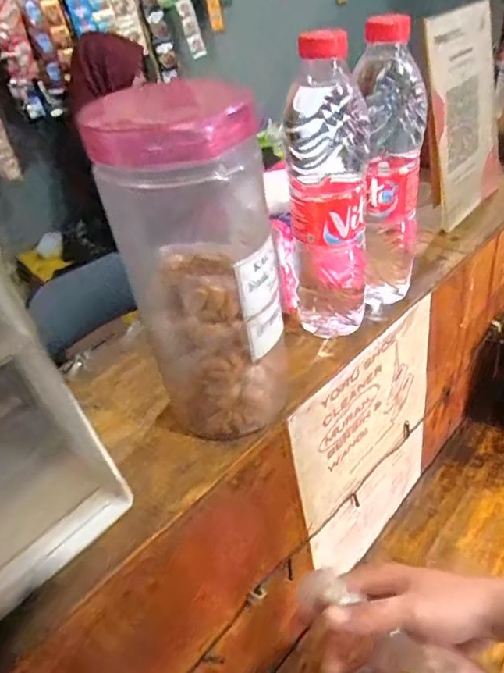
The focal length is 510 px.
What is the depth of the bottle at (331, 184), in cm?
39.3
